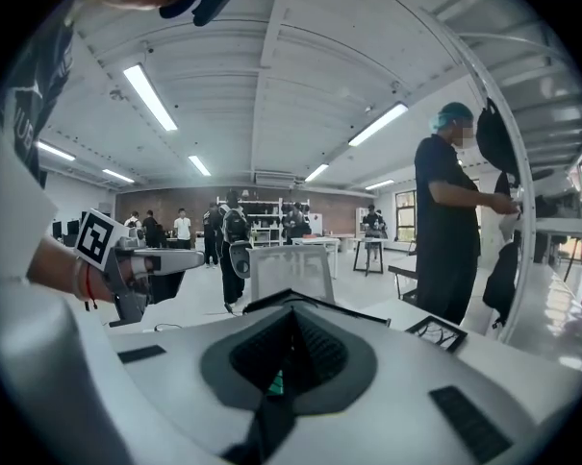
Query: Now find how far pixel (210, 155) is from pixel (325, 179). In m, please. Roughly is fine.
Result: Just about 3.8 meters.
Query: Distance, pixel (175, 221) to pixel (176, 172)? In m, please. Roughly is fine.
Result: Approximately 1.9 meters.
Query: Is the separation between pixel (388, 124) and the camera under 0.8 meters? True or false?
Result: False.
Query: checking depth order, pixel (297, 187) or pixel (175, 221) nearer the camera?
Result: That would be pixel (175, 221).
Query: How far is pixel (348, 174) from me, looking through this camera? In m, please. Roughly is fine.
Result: Pixel (348, 174) sits about 4.7 meters away.
